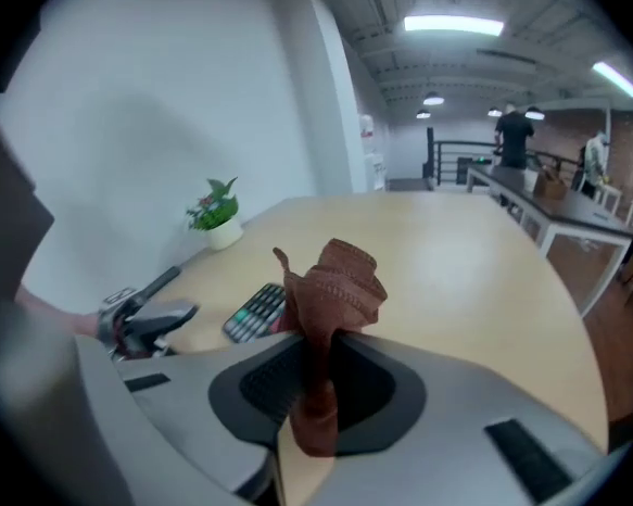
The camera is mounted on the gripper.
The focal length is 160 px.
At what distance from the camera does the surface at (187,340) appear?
23.5 centimeters
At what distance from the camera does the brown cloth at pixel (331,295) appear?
9.6 centimeters
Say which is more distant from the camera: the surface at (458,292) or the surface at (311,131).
the surface at (311,131)
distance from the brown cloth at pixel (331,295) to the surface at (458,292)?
24.0 centimeters
